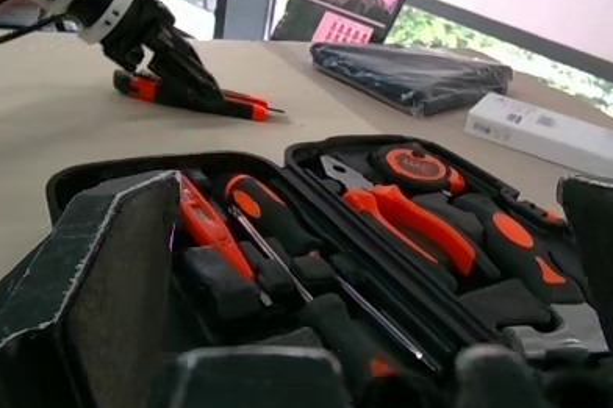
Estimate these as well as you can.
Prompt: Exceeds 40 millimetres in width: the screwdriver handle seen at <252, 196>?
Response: no

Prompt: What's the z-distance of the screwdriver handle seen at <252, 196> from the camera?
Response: 36.2 centimetres

